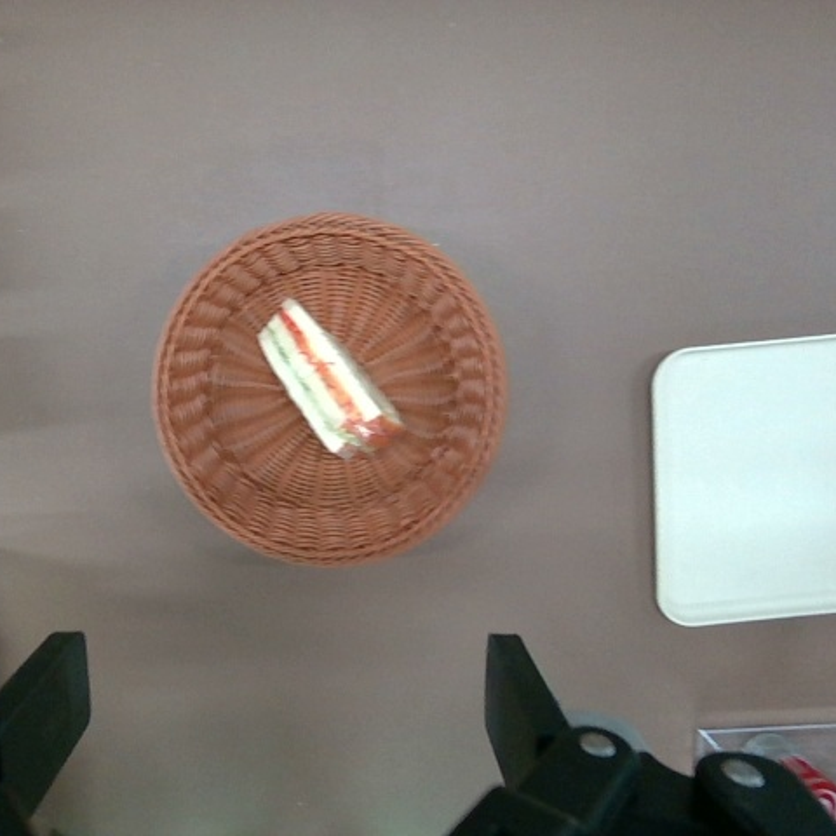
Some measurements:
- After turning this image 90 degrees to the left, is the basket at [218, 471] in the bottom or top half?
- bottom
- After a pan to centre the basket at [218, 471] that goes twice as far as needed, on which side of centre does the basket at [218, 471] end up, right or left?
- right
